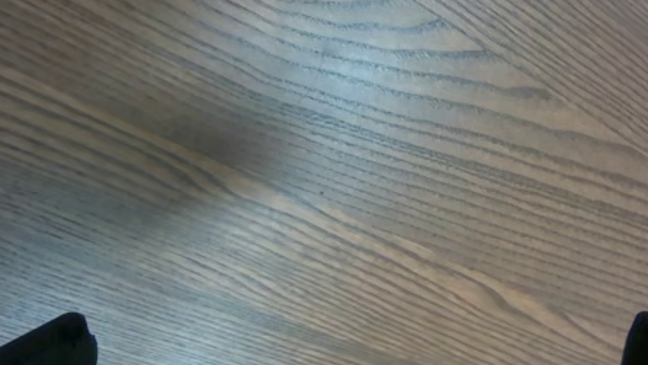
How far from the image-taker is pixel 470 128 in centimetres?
27.7

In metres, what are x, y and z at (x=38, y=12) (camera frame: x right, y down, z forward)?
(-0.129, -0.077, 0.211)

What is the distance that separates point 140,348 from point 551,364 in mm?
283

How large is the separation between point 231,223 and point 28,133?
0.11 metres

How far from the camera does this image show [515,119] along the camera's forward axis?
28.3cm

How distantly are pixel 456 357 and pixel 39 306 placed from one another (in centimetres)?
25.5

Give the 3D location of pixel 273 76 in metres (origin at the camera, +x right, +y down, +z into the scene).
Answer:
(-0.026, -0.055, 0.243)

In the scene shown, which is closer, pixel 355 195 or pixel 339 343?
pixel 355 195

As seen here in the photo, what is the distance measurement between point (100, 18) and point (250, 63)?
0.234 ft

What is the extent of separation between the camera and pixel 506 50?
0.887 ft

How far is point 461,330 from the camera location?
315mm

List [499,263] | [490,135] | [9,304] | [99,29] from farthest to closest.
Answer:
[499,263] → [490,135] → [9,304] → [99,29]

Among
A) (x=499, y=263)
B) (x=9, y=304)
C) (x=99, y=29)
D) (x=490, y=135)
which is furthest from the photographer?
(x=499, y=263)

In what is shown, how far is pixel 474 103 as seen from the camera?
274 millimetres

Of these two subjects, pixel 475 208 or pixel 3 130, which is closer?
pixel 3 130

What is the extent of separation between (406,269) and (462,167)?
71mm

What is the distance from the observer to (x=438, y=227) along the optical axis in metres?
0.29

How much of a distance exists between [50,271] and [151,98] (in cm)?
10.3

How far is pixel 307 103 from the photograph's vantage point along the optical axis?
25.1cm

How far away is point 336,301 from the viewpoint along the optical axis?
28.6cm

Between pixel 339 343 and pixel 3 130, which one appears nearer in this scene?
pixel 3 130

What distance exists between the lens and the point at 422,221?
286mm

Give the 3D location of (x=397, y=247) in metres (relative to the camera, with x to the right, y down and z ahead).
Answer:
(0.045, 0.040, 0.286)
